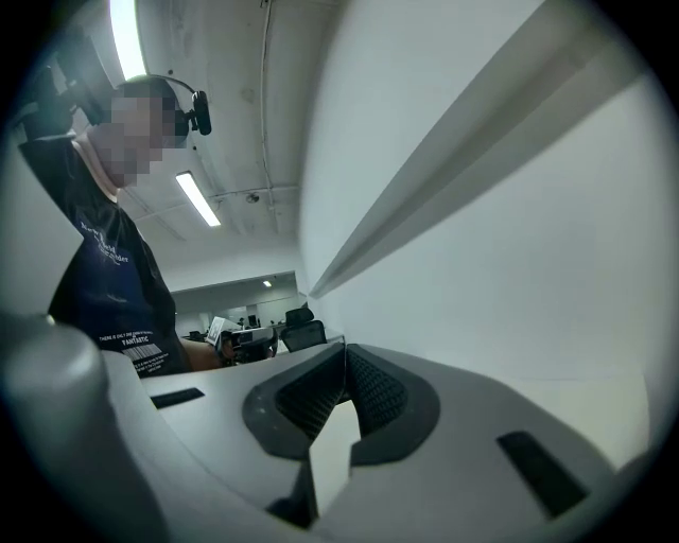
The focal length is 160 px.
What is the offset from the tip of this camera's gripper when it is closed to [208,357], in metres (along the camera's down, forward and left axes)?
(0.154, 0.161, 0.300)

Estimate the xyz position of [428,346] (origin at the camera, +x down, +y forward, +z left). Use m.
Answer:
(0.363, 0.635, -0.385)

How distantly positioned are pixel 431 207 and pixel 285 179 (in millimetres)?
2385

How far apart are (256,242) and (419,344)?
12.323ft

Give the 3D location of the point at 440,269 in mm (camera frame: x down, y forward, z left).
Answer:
(11, 540, -361)

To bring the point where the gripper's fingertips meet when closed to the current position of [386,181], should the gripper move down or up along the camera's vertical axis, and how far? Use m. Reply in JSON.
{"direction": "up", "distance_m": 0.340}

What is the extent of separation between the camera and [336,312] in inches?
78.50

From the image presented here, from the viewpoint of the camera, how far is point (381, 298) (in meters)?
0.964

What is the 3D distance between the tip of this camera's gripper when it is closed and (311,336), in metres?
1.747

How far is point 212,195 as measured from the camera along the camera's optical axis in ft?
6.592

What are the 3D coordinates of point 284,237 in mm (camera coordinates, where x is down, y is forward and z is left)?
(-721, 3667, 1416)

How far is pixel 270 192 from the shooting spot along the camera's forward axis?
88.67 inches

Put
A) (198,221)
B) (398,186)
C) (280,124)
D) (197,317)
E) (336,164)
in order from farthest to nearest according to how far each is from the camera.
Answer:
(197,317) → (198,221) → (280,124) → (336,164) → (398,186)

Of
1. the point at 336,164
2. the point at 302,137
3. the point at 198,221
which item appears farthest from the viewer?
the point at 198,221

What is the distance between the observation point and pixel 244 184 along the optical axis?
7.256ft

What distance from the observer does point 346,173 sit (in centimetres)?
75.4

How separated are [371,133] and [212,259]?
394.0cm

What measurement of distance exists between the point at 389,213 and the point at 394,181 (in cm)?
24.5

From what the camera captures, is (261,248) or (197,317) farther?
(197,317)

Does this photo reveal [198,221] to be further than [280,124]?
Yes

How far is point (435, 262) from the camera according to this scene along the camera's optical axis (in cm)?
56.1

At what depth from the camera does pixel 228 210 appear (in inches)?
98.60

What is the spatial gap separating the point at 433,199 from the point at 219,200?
301.9 centimetres

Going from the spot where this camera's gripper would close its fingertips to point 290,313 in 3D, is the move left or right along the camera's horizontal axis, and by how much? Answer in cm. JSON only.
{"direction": "left", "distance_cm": 57.4}

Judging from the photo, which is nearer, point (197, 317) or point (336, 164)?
point (336, 164)

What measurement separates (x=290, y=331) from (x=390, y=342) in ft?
3.566

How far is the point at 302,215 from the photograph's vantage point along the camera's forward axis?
2.229 metres
